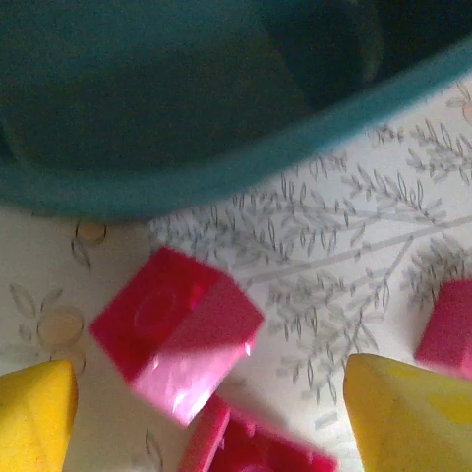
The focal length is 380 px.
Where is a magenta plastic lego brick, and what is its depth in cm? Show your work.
Pixel: (175, 335)
Edges: (130, 385), (224, 273)
Size in pixels = sqrt((224 - 130)^2 + (385 - 273)^2) = 146 px
True size ≈ 3.0 cm
Depth = focal length * true size / size in pixels = 380 * 3.0 / 146 = 7.8 cm
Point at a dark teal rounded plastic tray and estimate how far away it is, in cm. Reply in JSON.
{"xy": [181, 192], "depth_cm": 5.4}
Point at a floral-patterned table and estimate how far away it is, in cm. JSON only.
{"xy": [357, 237], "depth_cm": 13.1}
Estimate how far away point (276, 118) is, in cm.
13.0
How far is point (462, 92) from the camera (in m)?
0.15
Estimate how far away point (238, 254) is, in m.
0.12
